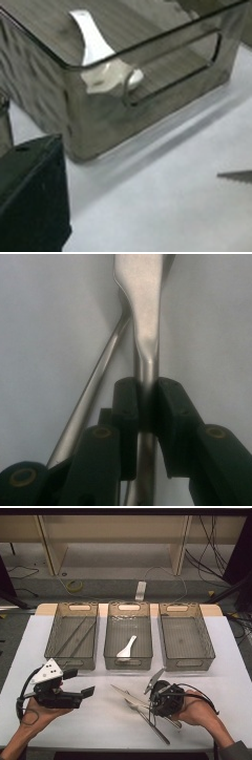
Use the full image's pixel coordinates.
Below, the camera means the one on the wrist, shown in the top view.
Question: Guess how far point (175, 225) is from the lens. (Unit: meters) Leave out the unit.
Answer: 0.239

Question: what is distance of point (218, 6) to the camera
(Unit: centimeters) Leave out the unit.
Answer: 31.5

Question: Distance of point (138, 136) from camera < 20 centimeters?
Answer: nope

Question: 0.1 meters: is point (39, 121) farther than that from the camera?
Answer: yep

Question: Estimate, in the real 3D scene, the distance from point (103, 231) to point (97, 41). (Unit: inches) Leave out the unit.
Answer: 6.3

